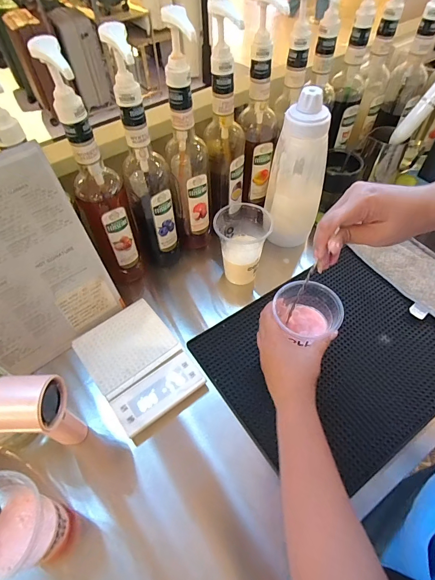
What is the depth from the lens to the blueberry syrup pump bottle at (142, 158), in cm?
50.6
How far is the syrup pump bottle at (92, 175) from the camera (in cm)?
48.3
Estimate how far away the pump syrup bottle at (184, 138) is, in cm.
52.9
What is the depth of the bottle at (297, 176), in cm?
58.2
